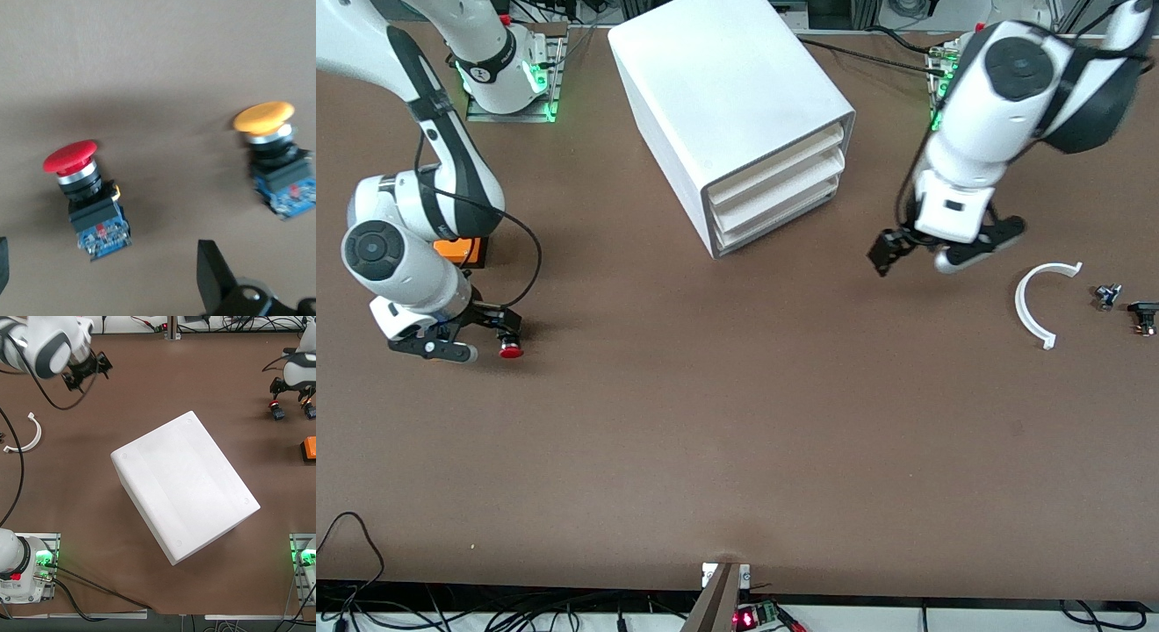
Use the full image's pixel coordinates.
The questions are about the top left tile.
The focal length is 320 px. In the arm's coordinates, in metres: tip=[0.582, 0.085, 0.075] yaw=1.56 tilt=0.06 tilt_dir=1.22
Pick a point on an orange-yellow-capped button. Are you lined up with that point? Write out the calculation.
Orange-yellow-capped button: at (275, 158)
Where the gripper would land: (105, 207)
Offset right in the image ~ 0.120 m
Offset up in the image ~ 0.029 m
Image right, in the arm's axes = (cos(yaw), sin(yaw)) = (cos(1.56), sin(1.56)) = (0.011, 1.000)
Image up, in the arm's axes = (-sin(yaw), cos(yaw)) = (-1.000, 0.011)
Move = offset right * image right + offset up * image up = 0.120 * (0.011, 1.000) + 0.029 * (-1.000, 0.011) = (-0.028, 0.120) m
Target = tip + move = (0.582, 0.085) + (-0.028, 0.120) = (0.554, 0.205) m
Distance to move = sqrt((-0.028)**2 + 0.120**2) = 0.123 m
Lined up (within 0.02 m)? 0.123 >= 0.02, so no
